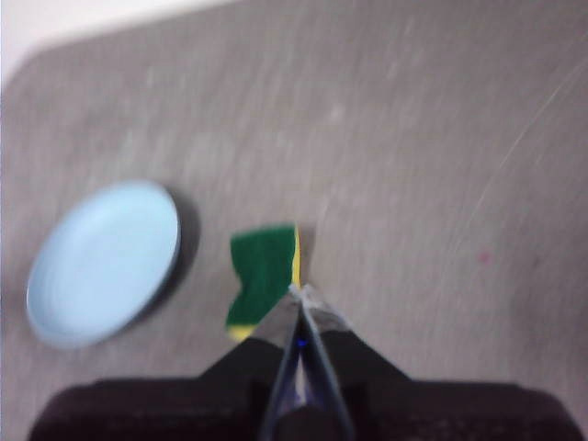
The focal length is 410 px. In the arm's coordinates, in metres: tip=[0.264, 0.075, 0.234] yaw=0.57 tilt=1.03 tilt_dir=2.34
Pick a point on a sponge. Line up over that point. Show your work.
Sponge: at (265, 277)
Spot straight below the gripper: (391, 425)
Offset right in the image ≈ -0.092 m
Offset up in the image ≈ 0.117 m
Image right, in the arm's axes = (cos(yaw), sin(yaw)) = (cos(0.57), sin(0.57)) = (0.842, 0.540)
Image up, in the arm's axes = (-sin(yaw), cos(yaw)) = (-0.540, 0.842)
Move = offset right × image right + offset up × image up = -0.092 × (0.842, 0.540) + 0.117 × (-0.540, 0.842) = (-0.141, 0.049) m
Target = tip + move = (0.264, 0.075) + (-0.141, 0.049) = (0.123, 0.124) m
Length of the move = √((-0.141)² + 0.049²) = 0.149 m
Lined up already (within 0.02 m)? 0.149 ≥ 0.02, so no
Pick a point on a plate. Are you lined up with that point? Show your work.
Plate: at (104, 263)
Spot straight below the gripper: (391, 425)
Offset right in the image ≈ -0.311 m
Offset up in the image ≈ 0.186 m
Image right, in the arm's axes = (cos(yaw), sin(yaw)) = (cos(0.57), sin(0.57)) = (0.842, 0.540)
Image up, in the arm's axes = (-sin(yaw), cos(yaw)) = (-0.540, 0.842)
Move = offset right × image right + offset up × image up = -0.311 × (0.842, 0.540) + 0.186 × (-0.540, 0.842) = (-0.362, -0.011) m
Target = tip + move = (0.264, 0.075) + (-0.362, -0.011) = (-0.098, 0.064) m
Length of the move = √((-0.362)² + (-0.011)²) = 0.362 m
Lined up (within 0.02 m)? 0.362 ≥ 0.02, so no
